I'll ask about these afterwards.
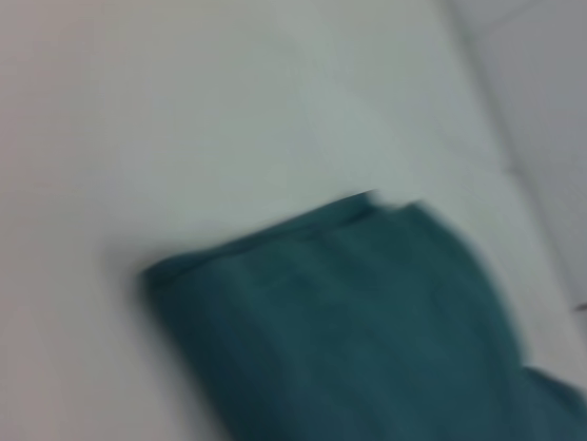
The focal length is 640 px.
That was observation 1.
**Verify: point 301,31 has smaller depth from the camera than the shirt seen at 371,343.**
no

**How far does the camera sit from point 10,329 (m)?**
0.195 metres

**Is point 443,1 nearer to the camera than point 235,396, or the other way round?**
point 235,396

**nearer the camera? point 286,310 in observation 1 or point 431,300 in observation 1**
point 286,310 in observation 1

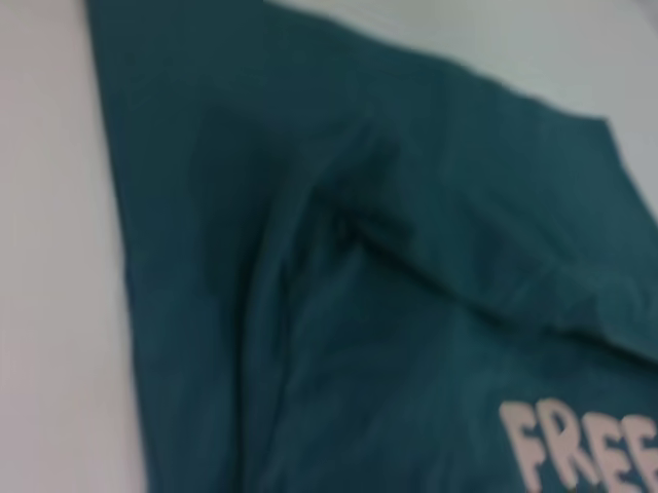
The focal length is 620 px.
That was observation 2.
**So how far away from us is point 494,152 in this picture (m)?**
0.498 metres

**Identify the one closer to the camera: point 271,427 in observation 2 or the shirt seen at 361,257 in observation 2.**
point 271,427 in observation 2

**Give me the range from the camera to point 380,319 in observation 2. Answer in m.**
0.331 metres

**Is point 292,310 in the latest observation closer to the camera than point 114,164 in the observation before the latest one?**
no

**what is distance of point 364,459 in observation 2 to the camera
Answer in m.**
0.280 metres

